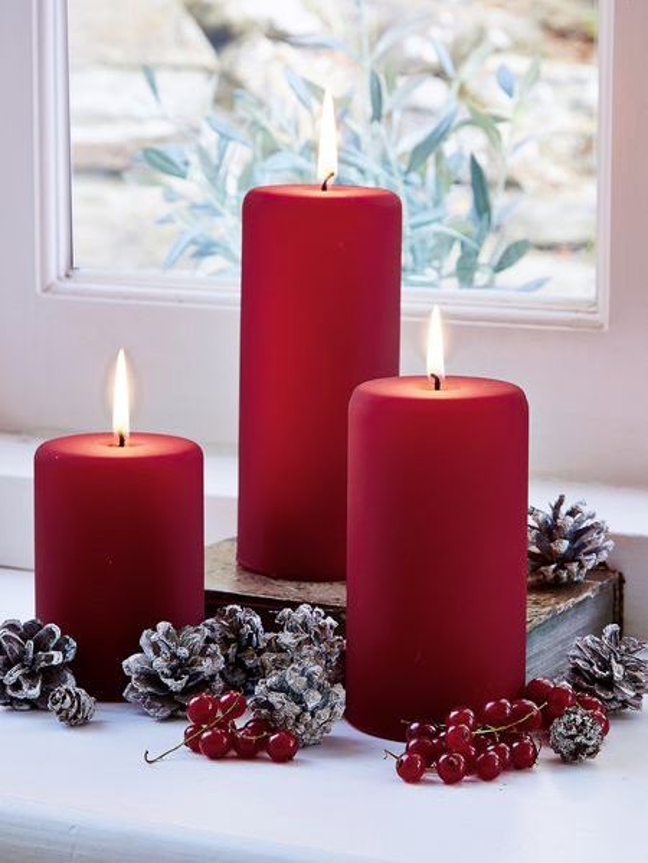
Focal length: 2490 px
Prompt: Give the depth of pixel (193,136) relative to the camera. [mm]
Response: 1418 millimeters

Prompt: Taking 2000 millimeters as the threshold, is the tall red pillar candle seen at (310,362) beyond it from the camera? (yes/no)
Response: no

Prompt: From the camera, how far is the snow-dusted pine cone seen at (172,669) in mm?
Response: 1078 millimeters

Prompt: Along the viewing direction, how far away is the weathered wooden block seen at (331,597) in mm?
Response: 1141 millimeters

Prompt: dist the tall red pillar candle seen at (310,362) to the snow-dusted pine cone seen at (172,669) in mm?
Response: 163 millimeters

